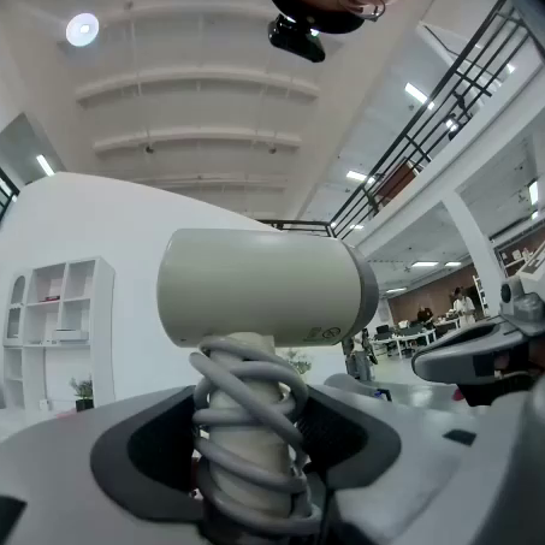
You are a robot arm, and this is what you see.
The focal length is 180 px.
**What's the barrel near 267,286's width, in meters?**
0.062 meters

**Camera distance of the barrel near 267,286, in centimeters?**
9.9 centimeters

